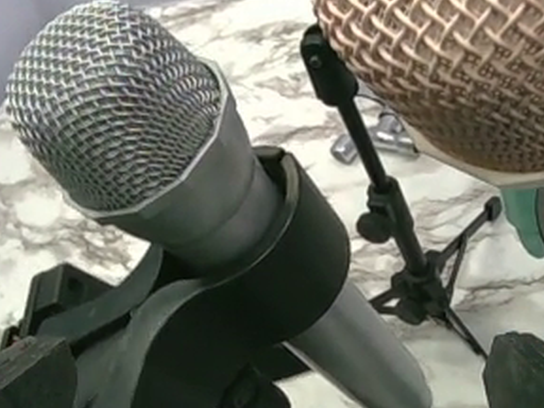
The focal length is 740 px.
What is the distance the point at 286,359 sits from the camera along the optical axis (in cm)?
30.5

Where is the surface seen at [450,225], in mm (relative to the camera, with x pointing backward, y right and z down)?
(-598, 145, 18)

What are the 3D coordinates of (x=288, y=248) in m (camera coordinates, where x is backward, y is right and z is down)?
(-0.220, 0.005, 0.013)

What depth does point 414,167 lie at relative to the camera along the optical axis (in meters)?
0.66

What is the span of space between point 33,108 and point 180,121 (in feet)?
0.11

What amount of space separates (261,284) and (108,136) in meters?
0.07

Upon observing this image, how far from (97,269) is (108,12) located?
0.58 m

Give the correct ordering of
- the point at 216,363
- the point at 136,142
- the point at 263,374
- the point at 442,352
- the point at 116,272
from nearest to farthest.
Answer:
the point at 136,142
the point at 216,363
the point at 263,374
the point at 442,352
the point at 116,272

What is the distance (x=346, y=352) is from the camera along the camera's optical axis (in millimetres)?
265

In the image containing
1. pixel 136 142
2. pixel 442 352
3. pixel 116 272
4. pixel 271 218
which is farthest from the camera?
pixel 116 272

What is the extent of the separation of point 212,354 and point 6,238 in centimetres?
64.6

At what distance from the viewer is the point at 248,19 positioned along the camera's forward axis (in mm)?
920

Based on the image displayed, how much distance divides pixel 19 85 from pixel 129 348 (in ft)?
0.28

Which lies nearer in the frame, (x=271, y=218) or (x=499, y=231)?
(x=271, y=218)

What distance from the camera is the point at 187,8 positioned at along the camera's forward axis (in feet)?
3.27

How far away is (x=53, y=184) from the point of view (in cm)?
85.9

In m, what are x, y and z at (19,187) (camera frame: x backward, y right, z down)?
(-0.879, -0.293, -0.018)

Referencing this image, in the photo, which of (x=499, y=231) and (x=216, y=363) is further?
(x=499, y=231)

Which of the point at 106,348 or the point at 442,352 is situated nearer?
the point at 106,348

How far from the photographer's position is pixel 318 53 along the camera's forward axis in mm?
359

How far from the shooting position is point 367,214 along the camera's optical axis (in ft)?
1.42

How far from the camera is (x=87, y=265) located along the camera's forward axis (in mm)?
745

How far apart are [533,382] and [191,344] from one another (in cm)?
13.6
